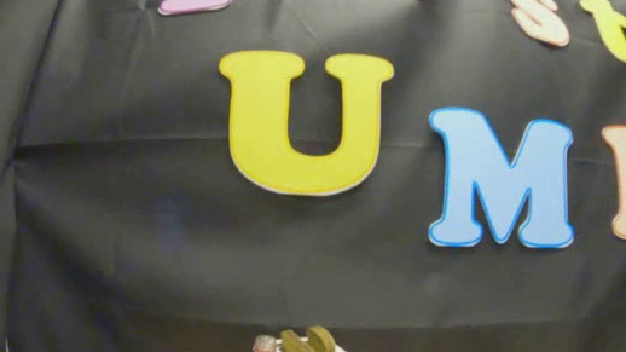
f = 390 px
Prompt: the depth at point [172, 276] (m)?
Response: 0.732

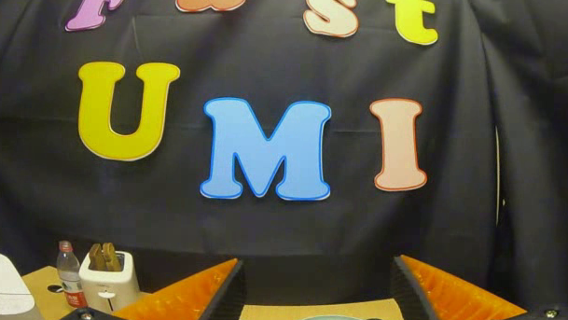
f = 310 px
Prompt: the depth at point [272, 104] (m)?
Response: 0.813

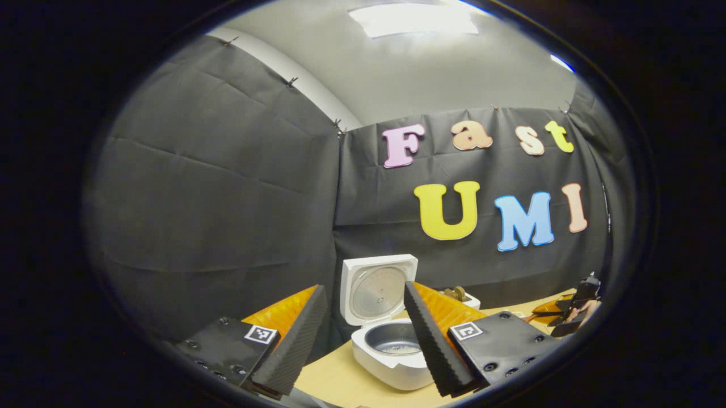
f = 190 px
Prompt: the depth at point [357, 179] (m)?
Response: 1.231

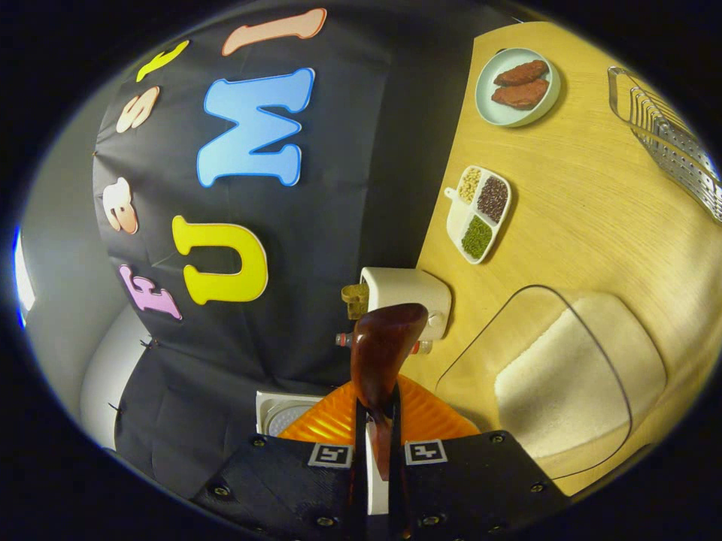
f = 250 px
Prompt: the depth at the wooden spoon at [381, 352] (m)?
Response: 0.090

